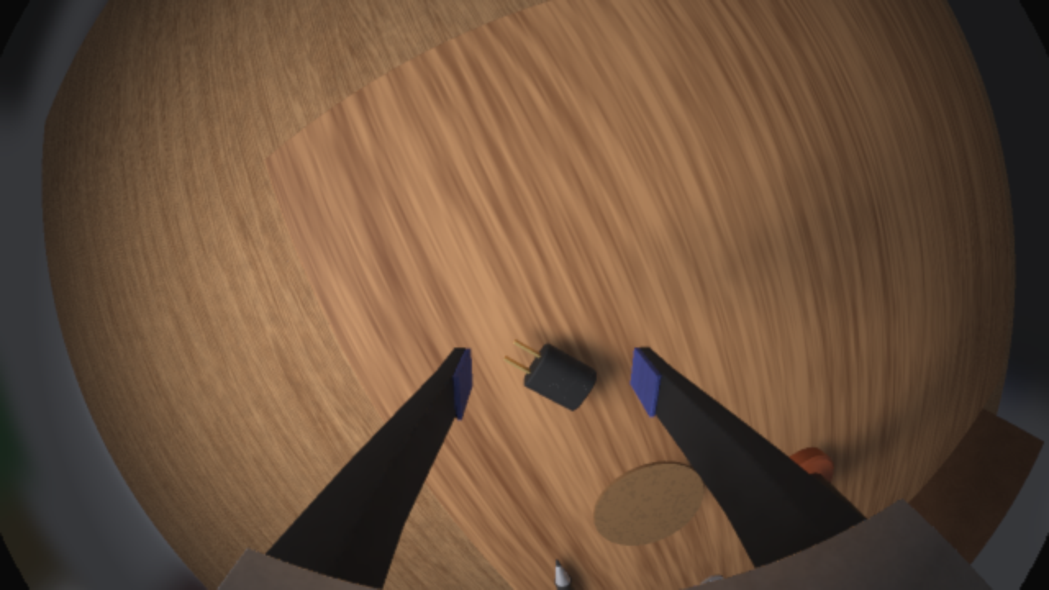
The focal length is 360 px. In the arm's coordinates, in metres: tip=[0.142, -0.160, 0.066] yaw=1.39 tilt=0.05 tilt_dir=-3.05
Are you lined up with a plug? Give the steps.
Plug: pixel (556, 376)
Going straight down, the gripper lands at: (544, 313)
Error right in the image ≈ 0.006 m
Error up in the image ≈ -0.033 m
Image right, in the arm's axes = (cos(yaw), sin(yaw)) = (cos(1.39), sin(1.39)) = (0.180, 0.984)
Image up, in the arm's axes = (-sin(yaw), cos(yaw)) = (-0.984, 0.180)
Move = error right · image right + error up · image up = 0.006 · (0.180, 0.984) + (-0.033) · (-0.984, 0.180) = (0.034, 0.000) m
Target = tip + move = (0.142, -0.160) + (0.034, 0.000) = (0.176, -0.160) m
Distance to move = √(0.034² + 0.000²) = 0.034 m
Lined up (within 0.02 m)? 0.034 ≥ 0.02, so no
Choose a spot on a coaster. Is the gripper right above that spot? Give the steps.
Coaster: pixel (648, 503)
Going straight down, the gripper lands at: (544, 313)
Error right in the image ≈ 0.090 m
Error up in the image ≈ -0.165 m
Image right, in the arm's axes = (cos(yaw), sin(yaw)) = (cos(1.39), sin(1.39)) = (0.180, 0.984)
Image up, in the arm's axes = (-sin(yaw), cos(yaw)) = (-0.984, 0.180)
Move = error right · image right + error up · image up = 0.090 · (0.180, 0.984) + (-0.165) · (-0.984, 0.180) = (0.179, 0.059) m
Target = tip + move = (0.142, -0.160) + (0.179, 0.059) = (0.321, -0.101) m
Distance to move = √(0.179² + 0.059²) = 0.188 m
Lined up (within 0.02 m)? 0.188 ≥ 0.02, so no
